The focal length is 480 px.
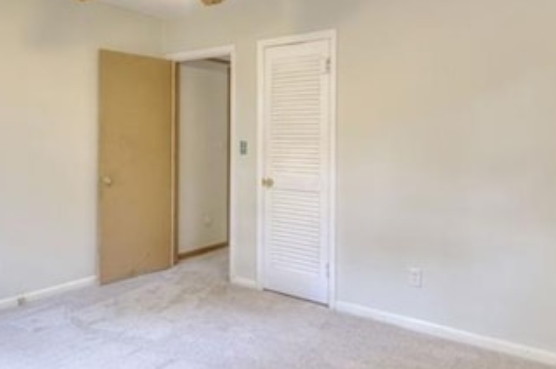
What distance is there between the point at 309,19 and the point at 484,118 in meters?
1.48

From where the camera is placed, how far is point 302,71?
12.1 ft

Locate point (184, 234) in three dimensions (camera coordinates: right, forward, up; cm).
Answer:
(-101, 509, -52)

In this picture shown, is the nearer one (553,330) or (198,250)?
(553,330)

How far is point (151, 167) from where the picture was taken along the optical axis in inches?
173

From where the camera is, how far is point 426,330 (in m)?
3.25

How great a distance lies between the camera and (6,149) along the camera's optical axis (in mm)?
3357

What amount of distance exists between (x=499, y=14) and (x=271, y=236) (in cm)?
230

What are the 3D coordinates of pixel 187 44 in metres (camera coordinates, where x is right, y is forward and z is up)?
(-0.85, 4.31, 1.32)

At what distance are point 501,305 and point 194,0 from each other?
10.4 feet

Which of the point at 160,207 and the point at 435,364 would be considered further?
the point at 160,207

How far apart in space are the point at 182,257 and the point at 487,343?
3.03 m

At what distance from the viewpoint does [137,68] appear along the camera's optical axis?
417 cm

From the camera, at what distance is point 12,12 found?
10.8ft

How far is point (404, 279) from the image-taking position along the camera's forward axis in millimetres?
3316

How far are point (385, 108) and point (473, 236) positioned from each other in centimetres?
99

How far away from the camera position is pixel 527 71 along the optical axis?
2768 millimetres

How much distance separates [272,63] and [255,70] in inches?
6.8

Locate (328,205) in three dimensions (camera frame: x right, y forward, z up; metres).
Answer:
(0.36, 3.63, -0.14)

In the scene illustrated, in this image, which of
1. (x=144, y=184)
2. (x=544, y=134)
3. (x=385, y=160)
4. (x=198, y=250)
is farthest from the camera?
(x=198, y=250)

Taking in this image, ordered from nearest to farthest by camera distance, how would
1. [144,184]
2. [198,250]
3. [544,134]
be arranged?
1. [544,134]
2. [144,184]
3. [198,250]

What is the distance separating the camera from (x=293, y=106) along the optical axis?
3.75 metres

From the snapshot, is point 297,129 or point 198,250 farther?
point 198,250
